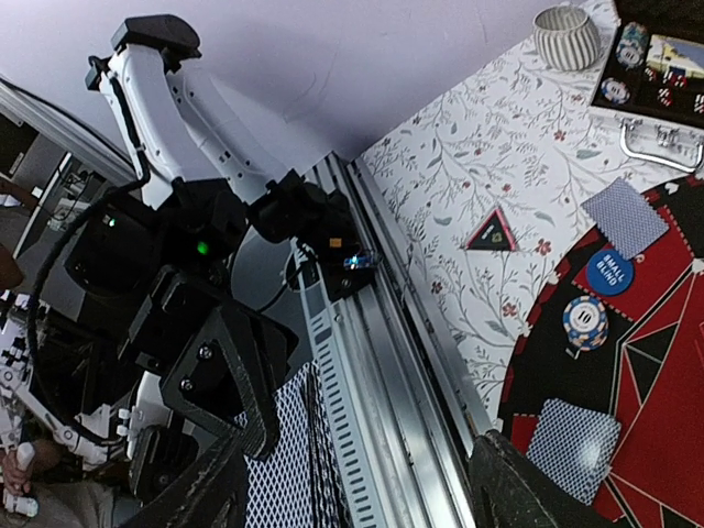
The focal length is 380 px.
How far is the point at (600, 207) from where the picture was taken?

13.1 inches

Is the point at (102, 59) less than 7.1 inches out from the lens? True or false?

false

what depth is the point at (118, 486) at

28.3 inches

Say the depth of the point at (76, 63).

17.1 inches

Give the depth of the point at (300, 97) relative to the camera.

23.7 inches

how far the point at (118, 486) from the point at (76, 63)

37.9 inches

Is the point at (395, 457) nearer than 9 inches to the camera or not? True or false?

false

